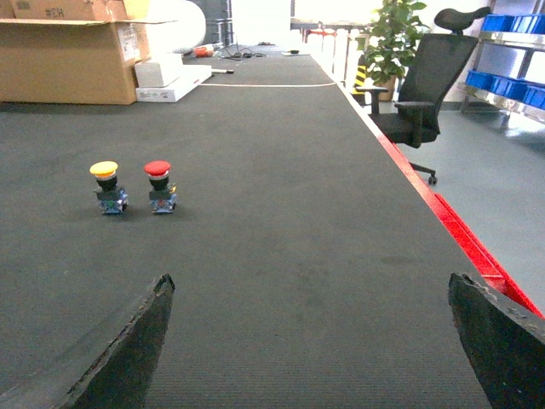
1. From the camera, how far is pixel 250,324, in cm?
about 36.0 centimetres
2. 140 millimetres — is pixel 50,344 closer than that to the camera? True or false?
false
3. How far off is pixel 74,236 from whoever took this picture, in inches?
about 19.3 inches
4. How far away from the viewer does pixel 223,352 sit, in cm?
about 33.3 centimetres
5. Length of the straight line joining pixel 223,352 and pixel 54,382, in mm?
about 290 millimetres
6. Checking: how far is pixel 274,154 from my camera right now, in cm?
about 78.5 centimetres
